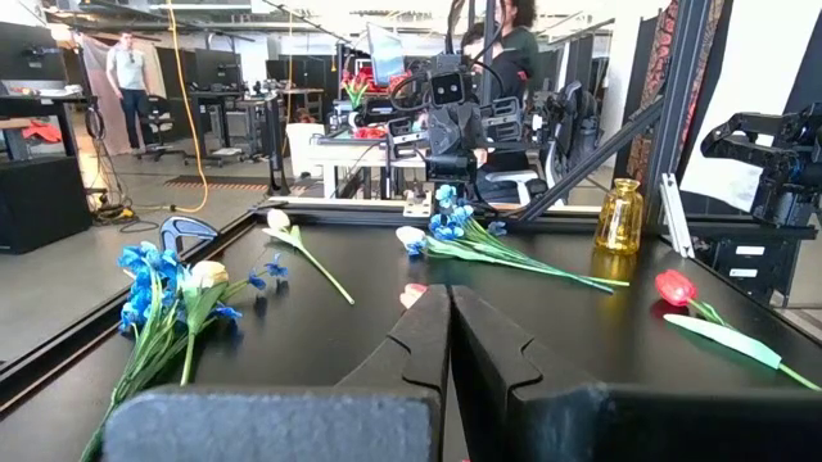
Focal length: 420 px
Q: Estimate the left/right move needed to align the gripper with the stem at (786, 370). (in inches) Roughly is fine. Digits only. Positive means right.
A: 13
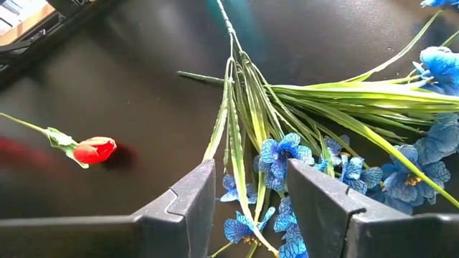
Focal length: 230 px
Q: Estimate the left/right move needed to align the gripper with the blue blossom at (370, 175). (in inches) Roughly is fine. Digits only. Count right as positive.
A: 3
